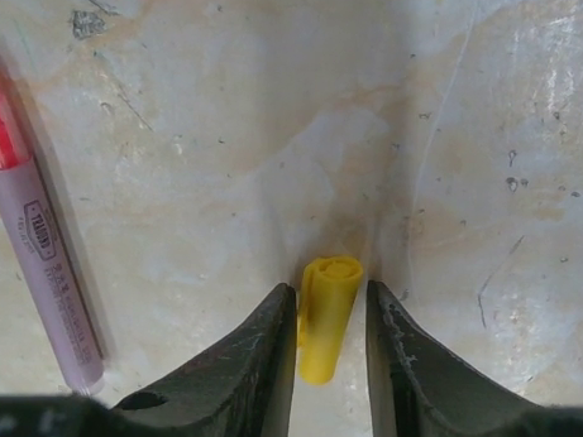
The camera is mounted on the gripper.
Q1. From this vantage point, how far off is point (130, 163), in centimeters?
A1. Approximately 13.9 centimeters.

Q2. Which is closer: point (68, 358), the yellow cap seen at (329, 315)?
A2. The yellow cap seen at (329, 315), I think.

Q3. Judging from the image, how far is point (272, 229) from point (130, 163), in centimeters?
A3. They're about 3.8 centimeters apart.

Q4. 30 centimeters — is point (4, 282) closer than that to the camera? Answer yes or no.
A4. yes

